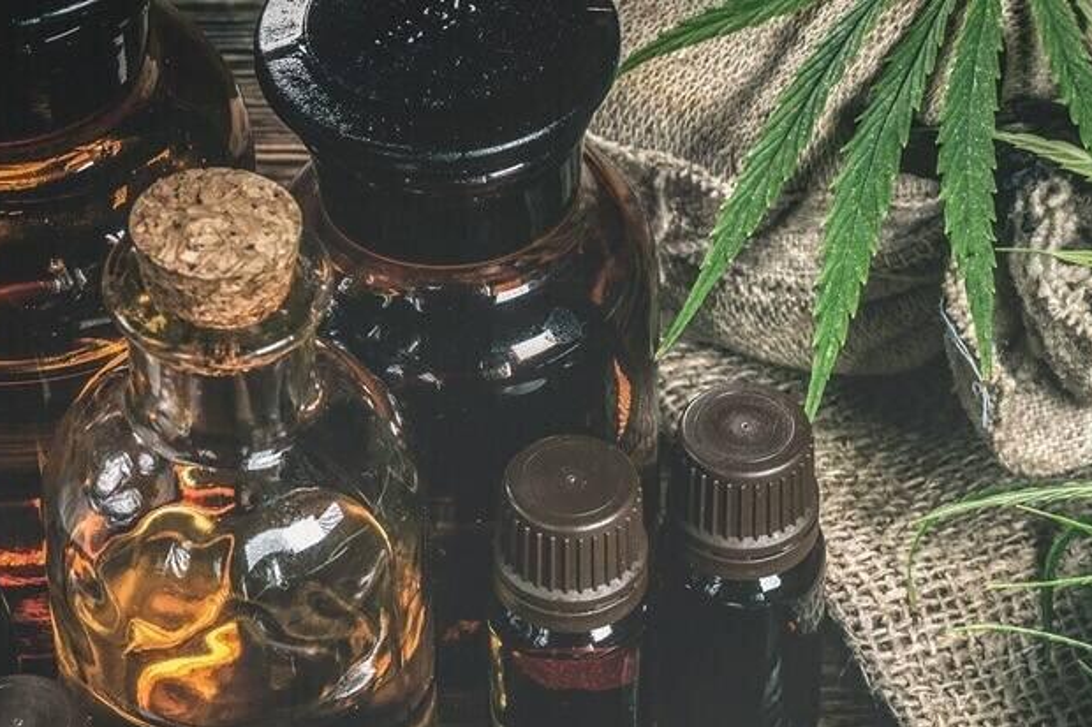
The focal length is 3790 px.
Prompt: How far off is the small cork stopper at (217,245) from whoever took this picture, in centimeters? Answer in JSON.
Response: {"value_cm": 51.9}

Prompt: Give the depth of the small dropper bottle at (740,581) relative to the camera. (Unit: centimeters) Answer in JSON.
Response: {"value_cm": 60.6}

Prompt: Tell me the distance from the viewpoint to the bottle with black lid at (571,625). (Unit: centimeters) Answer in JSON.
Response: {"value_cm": 57.7}

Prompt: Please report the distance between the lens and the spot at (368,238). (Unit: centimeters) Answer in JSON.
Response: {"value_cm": 57.6}

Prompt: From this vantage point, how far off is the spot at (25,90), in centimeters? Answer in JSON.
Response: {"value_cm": 55.6}

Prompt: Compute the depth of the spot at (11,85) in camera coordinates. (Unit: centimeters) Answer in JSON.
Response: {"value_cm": 55.4}

